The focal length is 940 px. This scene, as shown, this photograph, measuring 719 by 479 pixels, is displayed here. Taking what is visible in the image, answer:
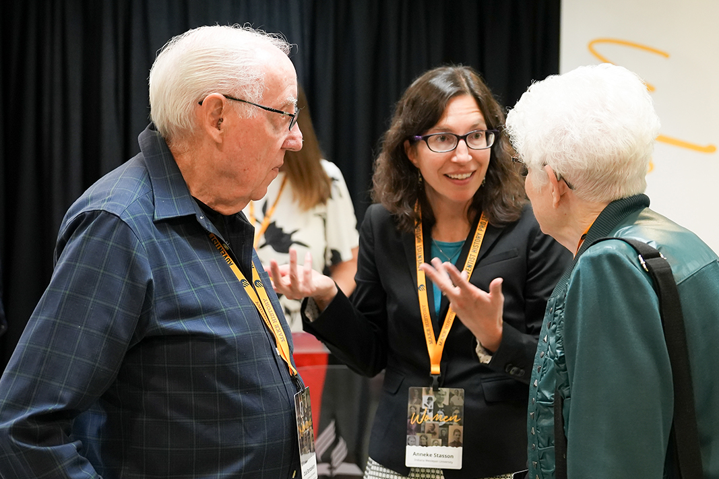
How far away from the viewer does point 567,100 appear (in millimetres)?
1452

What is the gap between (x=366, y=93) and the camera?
5047 millimetres

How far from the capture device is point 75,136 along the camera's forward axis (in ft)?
15.8

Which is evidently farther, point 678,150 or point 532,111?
point 678,150

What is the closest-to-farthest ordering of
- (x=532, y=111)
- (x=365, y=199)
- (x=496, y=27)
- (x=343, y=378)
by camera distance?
1. (x=532, y=111)
2. (x=343, y=378)
3. (x=365, y=199)
4. (x=496, y=27)

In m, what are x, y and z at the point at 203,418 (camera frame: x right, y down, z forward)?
(-0.23, 0.27, 1.41)

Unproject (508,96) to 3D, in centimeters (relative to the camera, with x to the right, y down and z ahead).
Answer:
(82, -79, 518)

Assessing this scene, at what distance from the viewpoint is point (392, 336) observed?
87.4 inches

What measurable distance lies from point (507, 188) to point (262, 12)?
3.05 meters

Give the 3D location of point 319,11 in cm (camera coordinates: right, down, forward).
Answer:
(-21, -122, 501)

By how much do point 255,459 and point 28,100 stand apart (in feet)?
12.6

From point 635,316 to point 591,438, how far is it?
0.56ft

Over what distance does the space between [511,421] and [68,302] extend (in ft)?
3.63

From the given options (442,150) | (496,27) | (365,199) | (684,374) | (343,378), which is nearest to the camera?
(684,374)

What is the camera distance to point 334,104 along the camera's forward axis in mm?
5071

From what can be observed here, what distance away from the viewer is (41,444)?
1.28m

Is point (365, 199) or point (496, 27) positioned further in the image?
point (496, 27)

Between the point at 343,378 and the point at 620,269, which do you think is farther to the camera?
the point at 343,378

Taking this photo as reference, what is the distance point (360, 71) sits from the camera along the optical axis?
5033 mm

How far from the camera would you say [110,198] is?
1.41m

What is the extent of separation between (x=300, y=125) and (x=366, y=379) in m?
1.00

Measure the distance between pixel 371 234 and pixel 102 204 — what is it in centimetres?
100

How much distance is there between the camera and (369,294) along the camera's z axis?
2.31 metres
